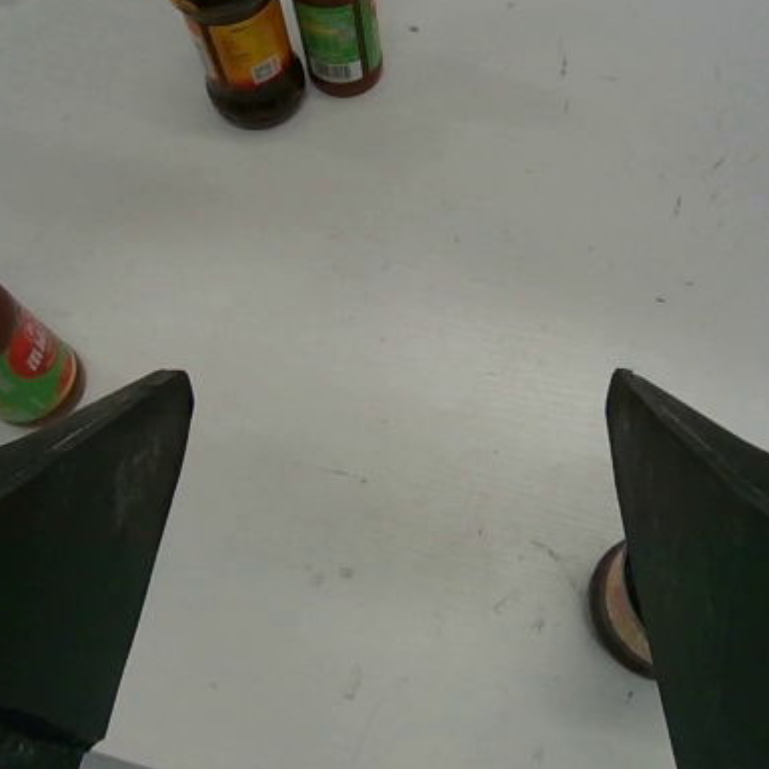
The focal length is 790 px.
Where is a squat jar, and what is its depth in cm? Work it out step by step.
Location: (619, 603)
Opposite edges: (602, 558), (628, 669)
Size in pixels = √((628 − 602)² + (669 − 558)²) = 114 px
Real size ≈ 5.0 cm
Distance = focal length × real size / size in pixels = 790 × 5.0 / 114 = 34.6 cm
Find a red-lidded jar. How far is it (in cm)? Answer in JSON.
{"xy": [233, 9], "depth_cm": 43.9}
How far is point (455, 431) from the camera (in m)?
0.433
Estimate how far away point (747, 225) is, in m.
0.486
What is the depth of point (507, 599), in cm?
39.3
